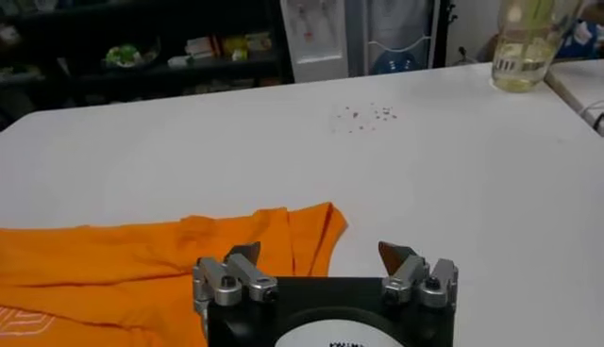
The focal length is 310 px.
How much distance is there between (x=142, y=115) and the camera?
27.67 inches

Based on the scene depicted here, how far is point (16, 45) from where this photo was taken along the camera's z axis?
1.64 m

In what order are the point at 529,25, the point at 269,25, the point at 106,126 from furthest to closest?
the point at 269,25, the point at 106,126, the point at 529,25

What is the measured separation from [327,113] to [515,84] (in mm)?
328

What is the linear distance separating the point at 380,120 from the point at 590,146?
0.29 meters

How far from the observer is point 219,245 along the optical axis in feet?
1.28

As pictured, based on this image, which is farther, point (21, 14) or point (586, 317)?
point (21, 14)

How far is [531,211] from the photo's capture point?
0.36 metres

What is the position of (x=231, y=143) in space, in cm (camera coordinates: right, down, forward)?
(-13.4, -5.6, 55.9)

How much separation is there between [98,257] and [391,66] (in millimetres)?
1645

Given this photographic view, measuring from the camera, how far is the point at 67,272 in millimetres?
396

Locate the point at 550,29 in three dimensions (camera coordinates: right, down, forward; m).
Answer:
(0.372, -0.220, 0.465)

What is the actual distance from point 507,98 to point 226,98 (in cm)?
55.3

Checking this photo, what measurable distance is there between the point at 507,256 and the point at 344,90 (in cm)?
42.8

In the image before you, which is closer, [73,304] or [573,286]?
[573,286]

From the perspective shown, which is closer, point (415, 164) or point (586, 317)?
point (586, 317)

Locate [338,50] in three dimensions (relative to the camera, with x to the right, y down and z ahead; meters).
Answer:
(0.170, -0.644, 1.596)

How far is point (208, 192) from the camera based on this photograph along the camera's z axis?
469mm

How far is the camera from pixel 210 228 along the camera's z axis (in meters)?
0.41

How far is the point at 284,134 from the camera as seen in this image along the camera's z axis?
55.3 cm

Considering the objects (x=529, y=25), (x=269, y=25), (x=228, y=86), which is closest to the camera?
(x=529, y=25)

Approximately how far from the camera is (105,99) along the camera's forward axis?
2.25 meters

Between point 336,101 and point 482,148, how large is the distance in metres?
0.28
